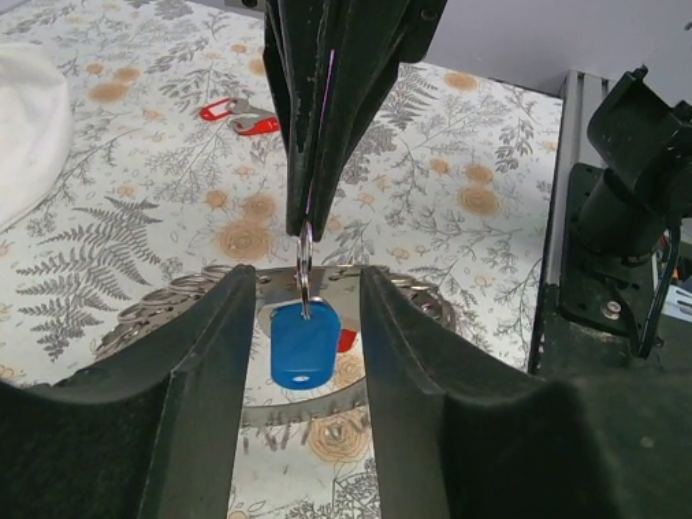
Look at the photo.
**Under 0.75 inches from my fingertips to the blue key? True or false?**
false

